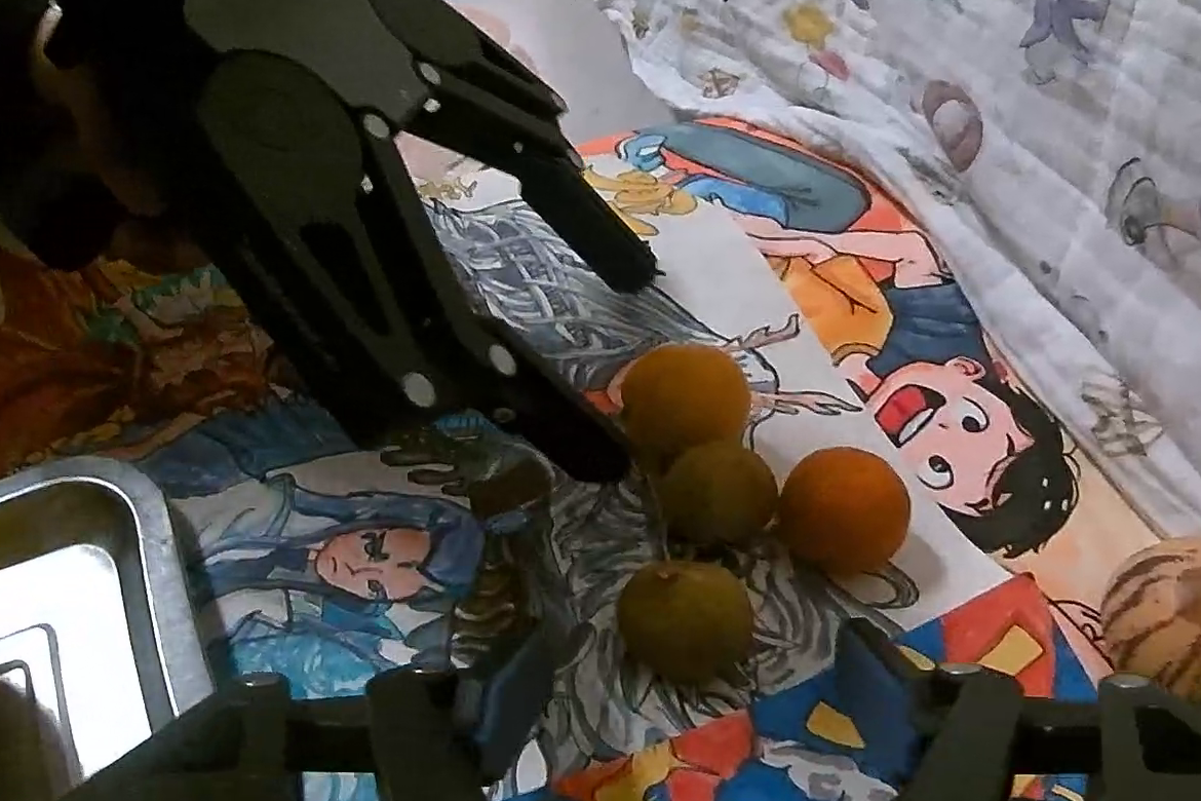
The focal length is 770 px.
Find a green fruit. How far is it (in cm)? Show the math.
Location: (685, 621)
Opposite edges: (616, 614), (755, 630)
Apparent span = sqrt((755 - 616)^2 + (630 - 614)^2) = 140 px
True span ≈ 3.0 cm
Distance from the camera = focal length * true span / apparent span = 770 * 3.0 / 140 = 16.5 cm
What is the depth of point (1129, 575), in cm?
18.3
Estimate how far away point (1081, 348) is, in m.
0.24
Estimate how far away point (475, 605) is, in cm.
17.4
